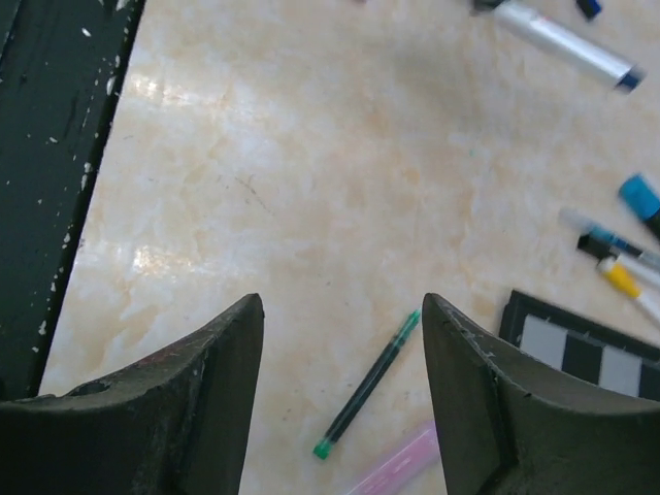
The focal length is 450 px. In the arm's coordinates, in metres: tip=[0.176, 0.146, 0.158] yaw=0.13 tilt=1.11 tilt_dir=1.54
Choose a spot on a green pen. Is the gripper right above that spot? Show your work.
Green pen: at (342, 420)
Spot straight below the gripper: (276, 330)
Error right in the picture ~ 0.043 m
Error up in the picture ~ -0.056 m
Picture right, in the arm's axes = (cos(yaw), sin(yaw)) = (cos(0.13), sin(0.13)) = (0.992, 0.130)
Picture up, in the arm's axes = (-sin(yaw), cos(yaw)) = (-0.130, 0.992)
Move = error right * picture right + error up * picture up = 0.043 * (0.992, 0.130) + (-0.056) * (-0.130, 0.992) = (0.050, -0.050) m
New position = tip + move = (0.176, 0.146) + (0.050, -0.050) = (0.226, 0.096) m
Length of the move = sqrt(0.050**2 + (-0.050)**2) = 0.071 m
Lined up (within 0.02 m)? 0.071 >= 0.02, so no
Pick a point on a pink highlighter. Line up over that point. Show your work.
Pink highlighter: at (413, 456)
Spot straight below the gripper: (276, 330)
Error right in the picture ~ 0.093 m
Error up in the picture ~ -0.082 m
Picture right, in the arm's axes = (cos(yaw), sin(yaw)) = (cos(0.13), sin(0.13)) = (0.992, 0.130)
Picture up, in the arm's axes = (-sin(yaw), cos(yaw)) = (-0.130, 0.992)
Move = error right * picture right + error up * picture up = 0.093 * (0.992, 0.130) + (-0.082) * (-0.130, 0.992) = (0.103, -0.069) m
New position = tip + move = (0.176, 0.146) + (0.103, -0.069) = (0.279, 0.077) m
Length of the move = sqrt(0.103**2 + (-0.069)**2) = 0.124 m
Lined up before the move (within 0.02 m)? 0.124 >= 0.02, so no
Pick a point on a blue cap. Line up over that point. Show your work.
Blue cap: at (637, 195)
Spot straight below the gripper: (276, 330)
Error right in the picture ~ 0.307 m
Error up in the picture ~ 0.119 m
Picture right, in the arm's axes = (cos(yaw), sin(yaw)) = (cos(0.13), sin(0.13)) = (0.992, 0.130)
Picture up, in the arm's axes = (-sin(yaw), cos(yaw)) = (-0.130, 0.992)
Move = error right * picture right + error up * picture up = 0.307 * (0.992, 0.130) + 0.119 * (-0.130, 0.992) = (0.289, 0.158) m
New position = tip + move = (0.176, 0.146) + (0.289, 0.158) = (0.465, 0.304) m
Length of the move = sqrt(0.289**2 + 0.158**2) = 0.329 m
Lined up before the move (within 0.02 m)? 0.329 >= 0.02, so no
